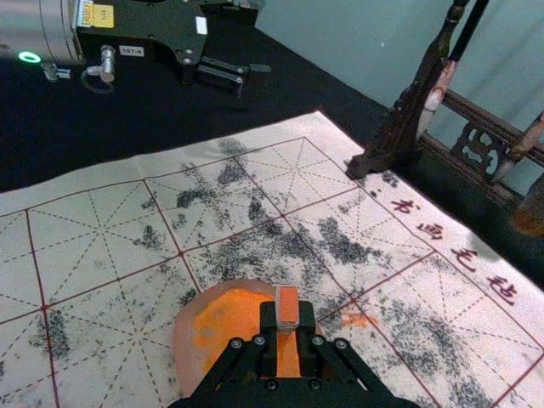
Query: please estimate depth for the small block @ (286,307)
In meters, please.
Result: The camera is 0.153 meters from the small block @ (286,307).
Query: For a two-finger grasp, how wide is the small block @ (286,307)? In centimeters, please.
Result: The small block @ (286,307): about 1.0 centimeters.
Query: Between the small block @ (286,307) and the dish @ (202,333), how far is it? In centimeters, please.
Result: ~8.6 centimeters
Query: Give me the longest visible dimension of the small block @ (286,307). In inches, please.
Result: Around 0.7 inches long.
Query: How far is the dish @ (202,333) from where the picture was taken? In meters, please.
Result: Close to 0.213 meters.
